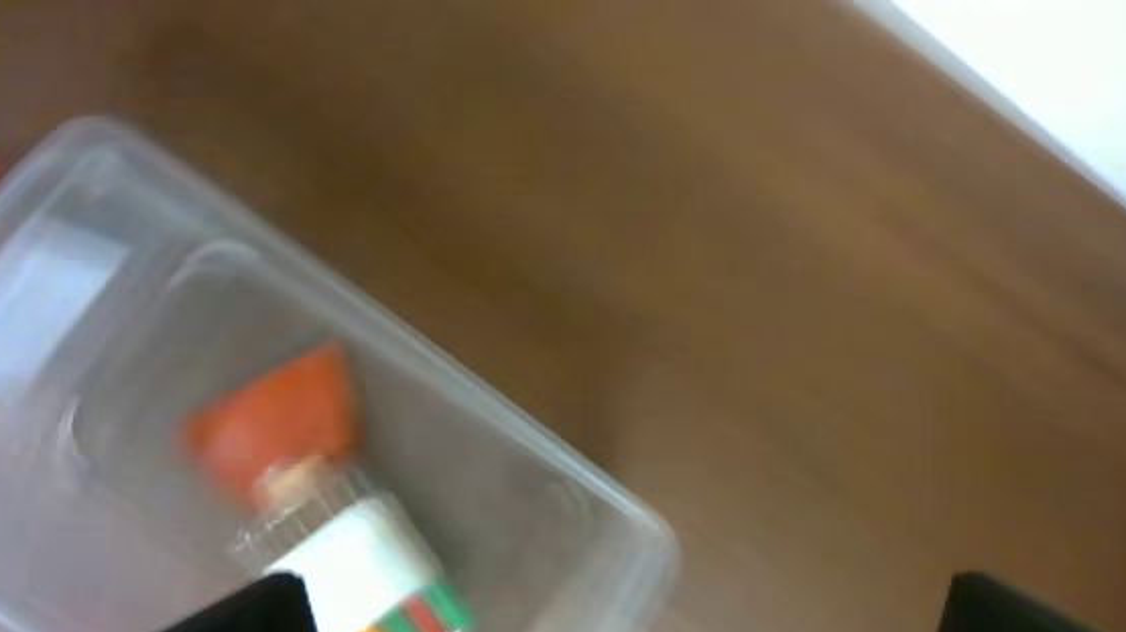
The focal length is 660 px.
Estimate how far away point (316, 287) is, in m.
0.37
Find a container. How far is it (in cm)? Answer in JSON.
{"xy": [149, 297], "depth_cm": 35.8}
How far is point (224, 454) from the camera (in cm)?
36.1
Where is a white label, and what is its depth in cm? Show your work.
Location: (362, 561)
Opposite edges: (323, 525), (385, 615)
Size in the image = √((385 − 323)² + (615 − 525)²) = 109 px
Real size ≈ 5.5 cm
Depth = focal length × real size / size in the image = 660 × 5.5 / 109 = 33.3 cm
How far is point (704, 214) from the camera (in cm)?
40.4
